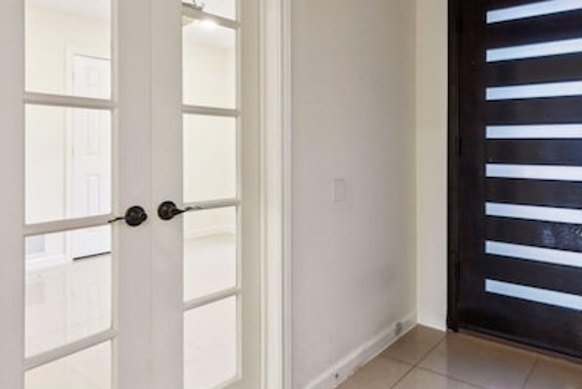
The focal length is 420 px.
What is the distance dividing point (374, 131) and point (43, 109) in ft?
5.15

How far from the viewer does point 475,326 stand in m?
2.58

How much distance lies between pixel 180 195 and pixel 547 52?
2.03m

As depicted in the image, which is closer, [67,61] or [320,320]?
[67,61]

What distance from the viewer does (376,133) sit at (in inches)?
92.8

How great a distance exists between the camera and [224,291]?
1.81m

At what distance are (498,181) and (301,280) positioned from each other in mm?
1326

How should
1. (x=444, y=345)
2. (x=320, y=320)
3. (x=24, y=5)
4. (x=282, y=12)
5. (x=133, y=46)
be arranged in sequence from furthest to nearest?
1. (x=444, y=345)
2. (x=320, y=320)
3. (x=282, y=12)
4. (x=133, y=46)
5. (x=24, y=5)

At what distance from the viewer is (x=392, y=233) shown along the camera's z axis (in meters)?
2.57

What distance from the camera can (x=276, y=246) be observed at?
1.87 m

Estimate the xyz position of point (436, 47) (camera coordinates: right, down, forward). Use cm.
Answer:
(94, -95, 255)

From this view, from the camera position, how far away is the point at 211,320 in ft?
5.88

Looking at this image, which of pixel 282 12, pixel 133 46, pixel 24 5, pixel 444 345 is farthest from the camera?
pixel 444 345

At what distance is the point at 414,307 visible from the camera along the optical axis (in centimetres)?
283

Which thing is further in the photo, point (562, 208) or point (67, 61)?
point (562, 208)

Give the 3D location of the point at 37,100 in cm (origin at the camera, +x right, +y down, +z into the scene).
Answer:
(-70, -27, 128)

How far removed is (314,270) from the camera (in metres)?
2.06

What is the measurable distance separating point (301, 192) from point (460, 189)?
117 cm

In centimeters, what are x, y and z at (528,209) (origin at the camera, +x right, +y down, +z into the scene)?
(136, 9, 228)

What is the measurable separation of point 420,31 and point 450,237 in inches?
53.5

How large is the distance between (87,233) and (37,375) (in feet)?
1.32

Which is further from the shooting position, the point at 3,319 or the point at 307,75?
the point at 307,75

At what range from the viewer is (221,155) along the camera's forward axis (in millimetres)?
1766
